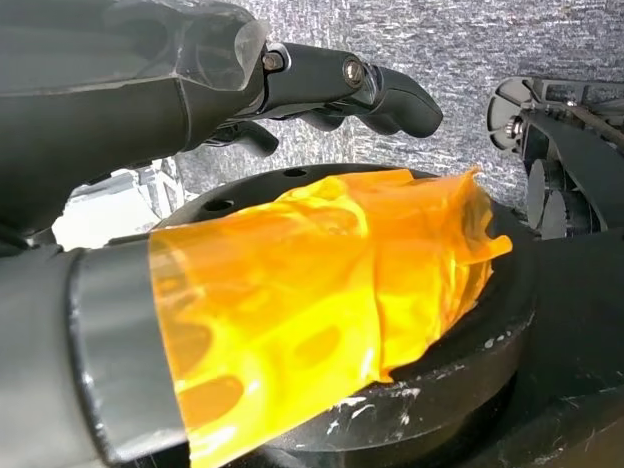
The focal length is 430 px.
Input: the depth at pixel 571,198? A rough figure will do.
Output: About 14 inches.
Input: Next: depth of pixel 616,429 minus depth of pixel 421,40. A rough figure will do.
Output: Close to -38 inches.
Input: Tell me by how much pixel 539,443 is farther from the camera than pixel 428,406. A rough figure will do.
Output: It's 1 inch deeper.
